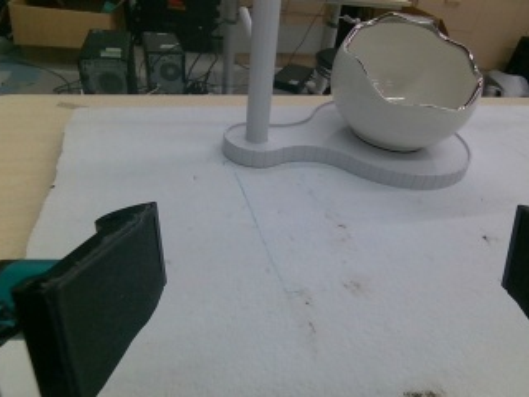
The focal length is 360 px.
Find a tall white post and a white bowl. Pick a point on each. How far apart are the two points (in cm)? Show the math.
Tall white post: pixel (266, 23), depth ~ 26.6 cm
White bowl: pixel (405, 73), depth ~ 37.2 cm
Offset across the image ~ 13.5 cm
Depth offset = 37.2 - 26.6 = 10.6 cm
Straight-line distance = sqrt(offset across the image**2 + depth offset**2) = sqrt(13.5**2 + 10.6**2) = 17.2 cm
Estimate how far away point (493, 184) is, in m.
0.354
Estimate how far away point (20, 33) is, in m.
2.072
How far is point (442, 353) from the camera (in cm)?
19.2
